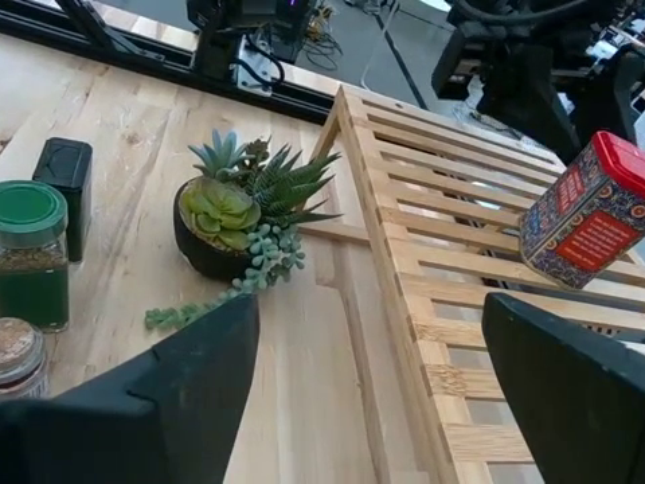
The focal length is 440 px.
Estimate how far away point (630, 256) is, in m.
0.36
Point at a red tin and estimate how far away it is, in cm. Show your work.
Pixel: (599, 207)
Edge pixels: (557, 180), (632, 247)
Span in the image = √((632 - 557)² + (247 - 180)²) = 101 px
Actual span ≈ 5.8 cm
Distance from the camera = focal length · actual span / span in the image = 440 · 5.8 / 101 = 25.3 cm
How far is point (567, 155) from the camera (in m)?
0.29
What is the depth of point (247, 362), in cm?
9.5
